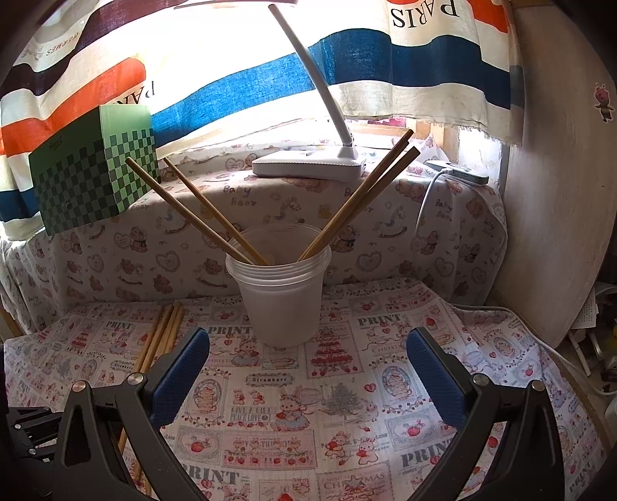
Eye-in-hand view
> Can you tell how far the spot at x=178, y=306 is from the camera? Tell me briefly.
Approximately 28cm.
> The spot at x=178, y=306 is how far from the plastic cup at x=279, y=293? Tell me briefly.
About 18cm, straight-line.
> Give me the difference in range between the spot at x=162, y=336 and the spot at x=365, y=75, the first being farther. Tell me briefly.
Around 6cm deeper.
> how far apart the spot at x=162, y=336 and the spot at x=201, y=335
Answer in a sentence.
It comes to 20cm.
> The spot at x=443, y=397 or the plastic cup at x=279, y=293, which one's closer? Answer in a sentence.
The spot at x=443, y=397 is the nearer one.
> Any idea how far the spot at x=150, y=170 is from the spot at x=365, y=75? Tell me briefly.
Looks like 31cm.
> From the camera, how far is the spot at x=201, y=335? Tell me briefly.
Depth: 10cm.
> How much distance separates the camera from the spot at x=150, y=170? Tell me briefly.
Depth: 27cm.
